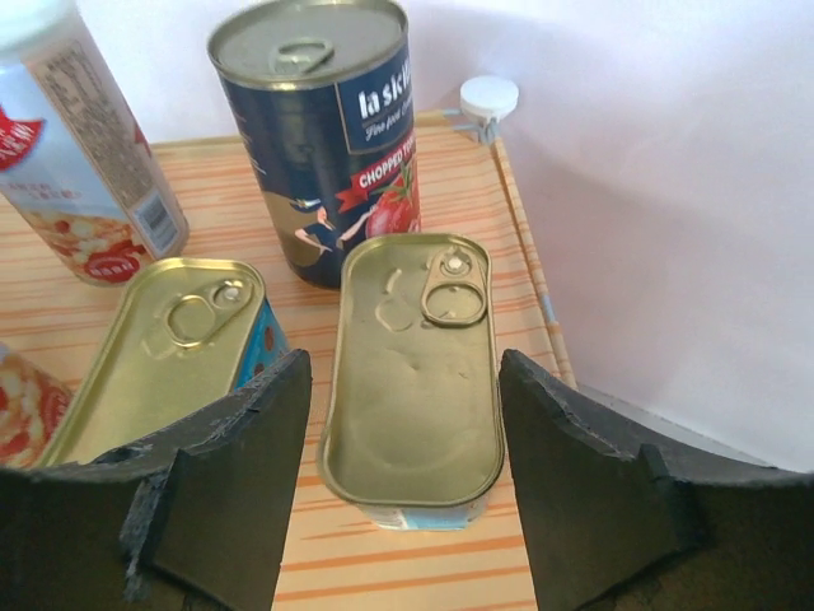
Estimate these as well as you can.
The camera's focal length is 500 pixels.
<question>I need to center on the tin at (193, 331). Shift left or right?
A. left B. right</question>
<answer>A.</answer>
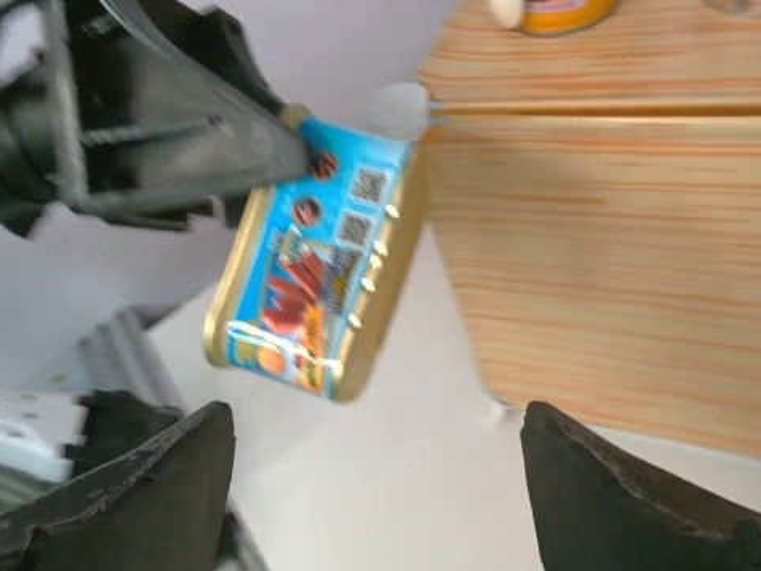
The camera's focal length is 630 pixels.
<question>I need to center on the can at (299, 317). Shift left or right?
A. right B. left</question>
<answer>B.</answer>
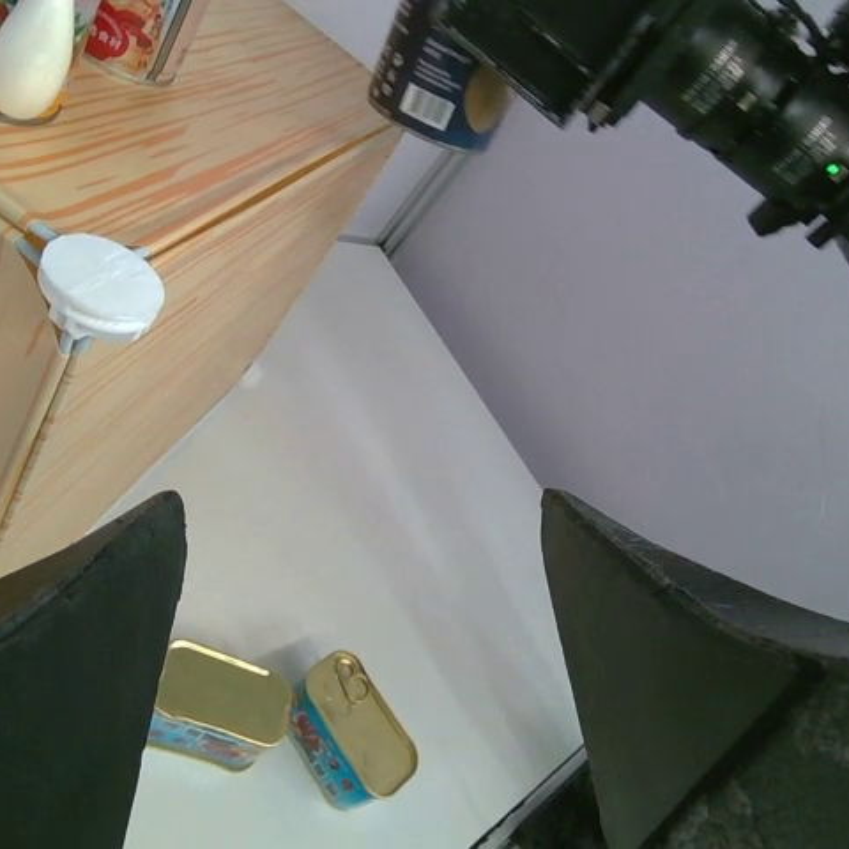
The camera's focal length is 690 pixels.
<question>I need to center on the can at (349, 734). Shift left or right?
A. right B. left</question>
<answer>B.</answer>
